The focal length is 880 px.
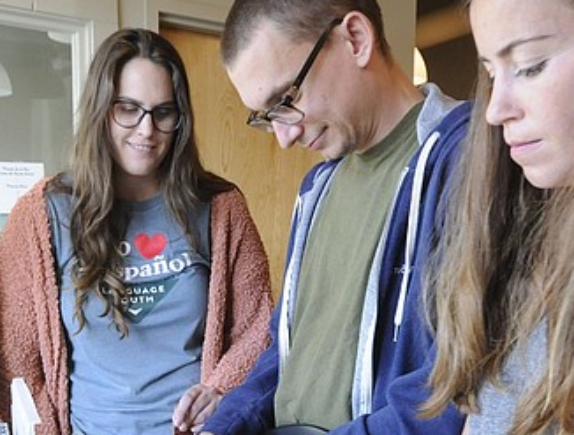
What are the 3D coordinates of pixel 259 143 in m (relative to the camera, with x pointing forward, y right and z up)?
(3.71, -0.11, 0.29)

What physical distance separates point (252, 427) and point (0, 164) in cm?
218

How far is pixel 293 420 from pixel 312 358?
114 millimetres

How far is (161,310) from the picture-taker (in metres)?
1.88

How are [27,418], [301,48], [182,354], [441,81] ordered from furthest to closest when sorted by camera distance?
[441,81]
[182,354]
[301,48]
[27,418]

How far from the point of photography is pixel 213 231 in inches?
75.3

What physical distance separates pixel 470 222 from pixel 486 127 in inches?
3.8

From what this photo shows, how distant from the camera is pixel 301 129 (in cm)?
145

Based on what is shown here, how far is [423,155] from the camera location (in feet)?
4.22

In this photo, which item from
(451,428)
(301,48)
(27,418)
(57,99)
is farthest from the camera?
(57,99)

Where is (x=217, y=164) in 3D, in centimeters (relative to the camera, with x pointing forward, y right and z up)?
(360, -27, 20)

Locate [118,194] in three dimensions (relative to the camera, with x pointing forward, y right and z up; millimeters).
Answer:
(1907, -352, 43)

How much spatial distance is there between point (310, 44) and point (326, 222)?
0.30 m

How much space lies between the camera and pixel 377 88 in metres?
1.45

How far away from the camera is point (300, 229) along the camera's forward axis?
62.4 inches

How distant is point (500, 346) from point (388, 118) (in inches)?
26.9

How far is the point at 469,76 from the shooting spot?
764 cm

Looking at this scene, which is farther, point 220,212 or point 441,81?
point 441,81

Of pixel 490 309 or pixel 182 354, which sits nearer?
pixel 490 309

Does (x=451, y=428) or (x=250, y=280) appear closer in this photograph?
(x=451, y=428)

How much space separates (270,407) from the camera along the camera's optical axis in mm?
1513

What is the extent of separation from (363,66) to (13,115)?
2188 millimetres

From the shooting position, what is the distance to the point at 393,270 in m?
1.29
